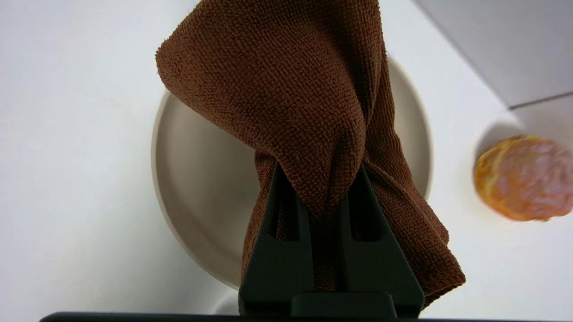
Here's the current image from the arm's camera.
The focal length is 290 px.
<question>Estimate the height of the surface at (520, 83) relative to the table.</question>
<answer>It's 1.5 in up.</answer>
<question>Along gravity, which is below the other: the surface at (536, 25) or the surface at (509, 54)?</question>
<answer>The surface at (509, 54) is lower.</answer>
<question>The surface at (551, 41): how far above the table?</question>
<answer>Its height is 3.2 in.</answer>
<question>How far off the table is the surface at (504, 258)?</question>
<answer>Its height is 0.0 in.</answer>
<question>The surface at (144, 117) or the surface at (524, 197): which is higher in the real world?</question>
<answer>The surface at (524, 197) is higher.</answer>
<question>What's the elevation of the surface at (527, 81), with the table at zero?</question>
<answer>It's 1.8 in up.</answer>
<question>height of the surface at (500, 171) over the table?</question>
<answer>It's 1.4 in up.</answer>
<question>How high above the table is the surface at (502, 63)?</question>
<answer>It's 1.5 in up.</answer>
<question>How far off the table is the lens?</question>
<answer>It's 9.9 in up.</answer>
